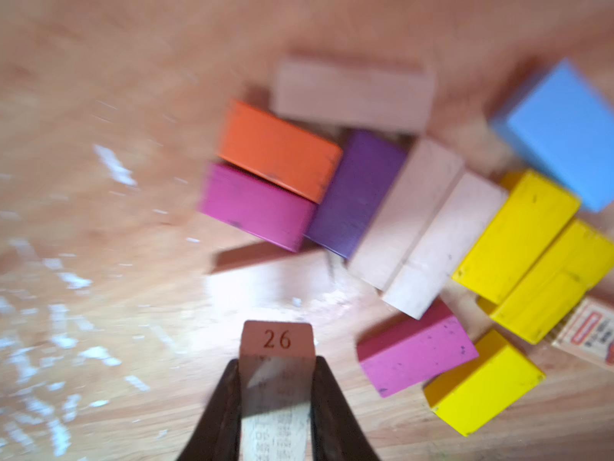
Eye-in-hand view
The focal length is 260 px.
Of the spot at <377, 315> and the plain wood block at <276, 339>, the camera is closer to the plain wood block at <276, 339>.
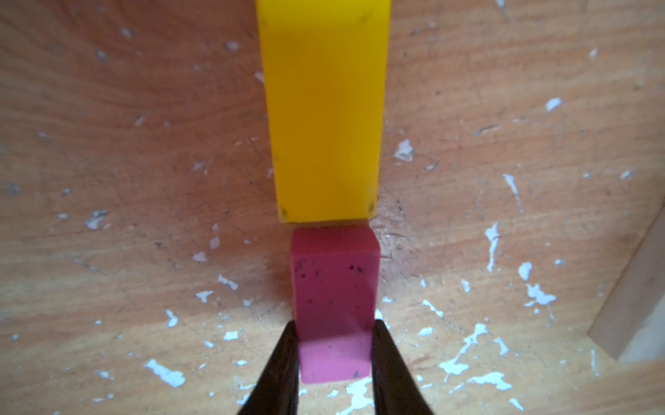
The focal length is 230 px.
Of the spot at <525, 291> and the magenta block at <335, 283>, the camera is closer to the magenta block at <335, 283>.
